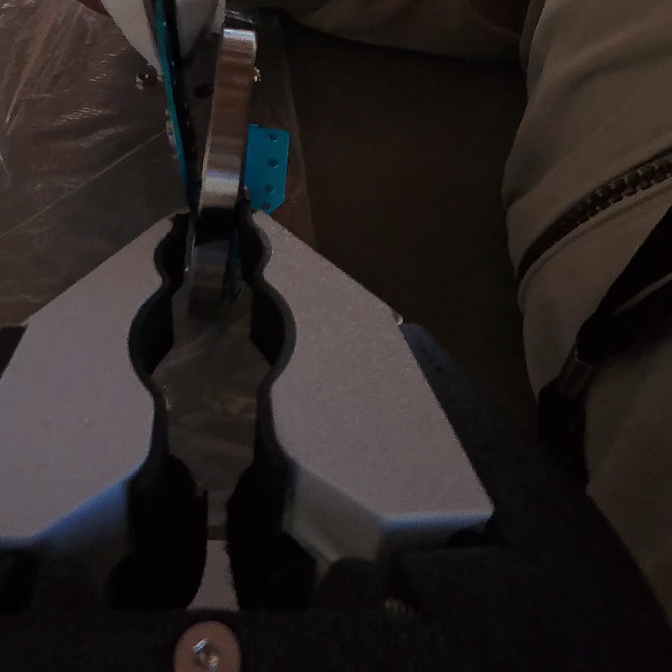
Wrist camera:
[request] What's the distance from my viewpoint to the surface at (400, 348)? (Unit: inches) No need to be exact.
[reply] roughly 4in
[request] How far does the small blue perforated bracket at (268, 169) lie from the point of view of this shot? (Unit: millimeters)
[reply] roughly 173mm
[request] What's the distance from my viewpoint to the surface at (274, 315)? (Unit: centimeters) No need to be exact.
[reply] roughly 10cm
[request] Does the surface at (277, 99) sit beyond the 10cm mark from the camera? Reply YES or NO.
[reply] YES
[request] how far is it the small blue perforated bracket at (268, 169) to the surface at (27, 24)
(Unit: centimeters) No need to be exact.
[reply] roughly 20cm
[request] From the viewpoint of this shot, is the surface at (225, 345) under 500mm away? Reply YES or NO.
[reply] YES
